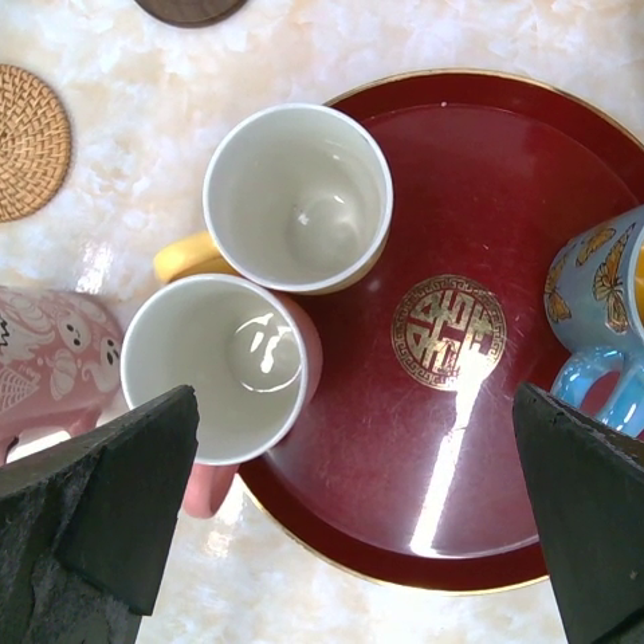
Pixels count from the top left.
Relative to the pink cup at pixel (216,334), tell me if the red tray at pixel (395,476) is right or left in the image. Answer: right
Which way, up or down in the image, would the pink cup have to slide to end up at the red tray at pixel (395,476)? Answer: down
